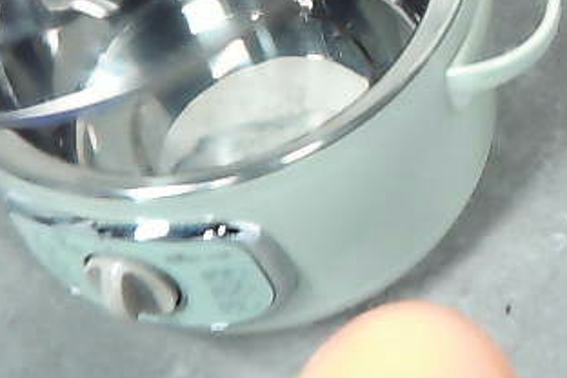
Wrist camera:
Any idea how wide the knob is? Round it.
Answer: I'd put it at 4 cm.
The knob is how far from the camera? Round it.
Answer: Its depth is about 34 cm.
